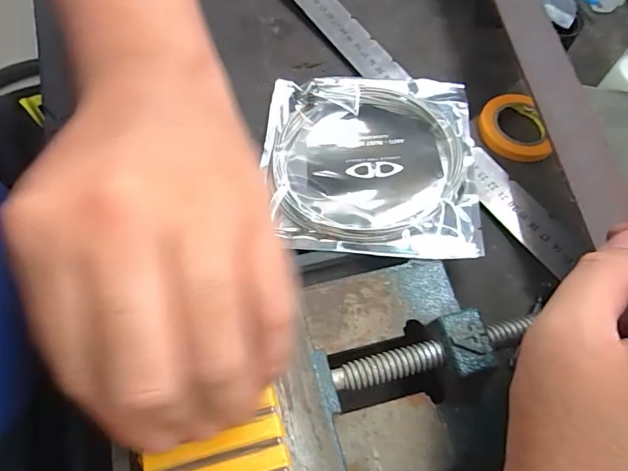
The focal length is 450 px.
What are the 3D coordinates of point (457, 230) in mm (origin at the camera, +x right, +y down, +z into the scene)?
(91, -3, 281)

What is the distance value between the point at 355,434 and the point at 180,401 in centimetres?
11.0

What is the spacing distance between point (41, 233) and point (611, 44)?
0.47 meters

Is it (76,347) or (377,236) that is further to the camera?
(377,236)

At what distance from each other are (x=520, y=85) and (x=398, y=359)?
27.6cm

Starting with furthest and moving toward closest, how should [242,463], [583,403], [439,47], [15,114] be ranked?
[15,114]
[439,47]
[242,463]
[583,403]

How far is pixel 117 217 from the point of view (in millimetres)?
129

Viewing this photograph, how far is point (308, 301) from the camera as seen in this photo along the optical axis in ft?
0.80

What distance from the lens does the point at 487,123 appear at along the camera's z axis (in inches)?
13.55

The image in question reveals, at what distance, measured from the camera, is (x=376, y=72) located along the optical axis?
361 millimetres

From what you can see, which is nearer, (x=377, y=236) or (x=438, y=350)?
(x=438, y=350)

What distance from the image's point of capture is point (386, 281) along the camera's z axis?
0.808 ft

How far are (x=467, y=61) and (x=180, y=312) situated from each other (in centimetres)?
35.1

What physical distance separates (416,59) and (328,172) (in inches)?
6.01

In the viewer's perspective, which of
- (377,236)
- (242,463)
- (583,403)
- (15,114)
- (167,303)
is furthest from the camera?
(15,114)

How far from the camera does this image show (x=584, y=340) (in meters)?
0.16

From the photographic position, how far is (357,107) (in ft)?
1.12

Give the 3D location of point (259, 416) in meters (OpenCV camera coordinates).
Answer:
(-0.022, 0.074, 0.182)

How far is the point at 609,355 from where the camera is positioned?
0.499 ft

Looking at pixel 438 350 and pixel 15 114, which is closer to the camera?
pixel 438 350

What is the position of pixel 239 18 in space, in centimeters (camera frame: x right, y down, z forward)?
(-6.4, -18.9, 39.9)

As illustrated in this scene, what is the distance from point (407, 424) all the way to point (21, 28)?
2057 mm

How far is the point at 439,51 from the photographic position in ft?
1.28
